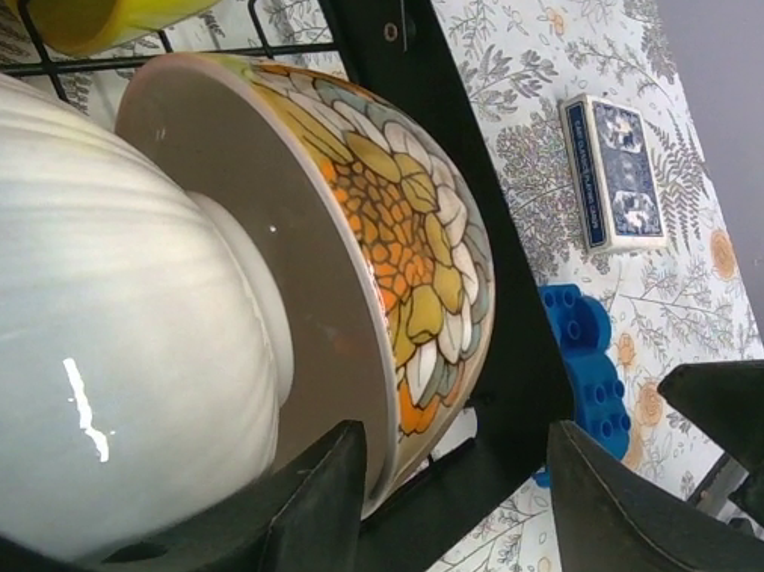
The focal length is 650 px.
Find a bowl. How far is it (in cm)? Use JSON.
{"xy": [266, 135], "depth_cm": 11.6}
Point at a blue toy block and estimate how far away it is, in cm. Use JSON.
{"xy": [579, 316], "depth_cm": 32.5}
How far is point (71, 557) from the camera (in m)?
0.078
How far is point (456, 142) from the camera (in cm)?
22.4
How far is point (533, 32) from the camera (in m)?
0.376
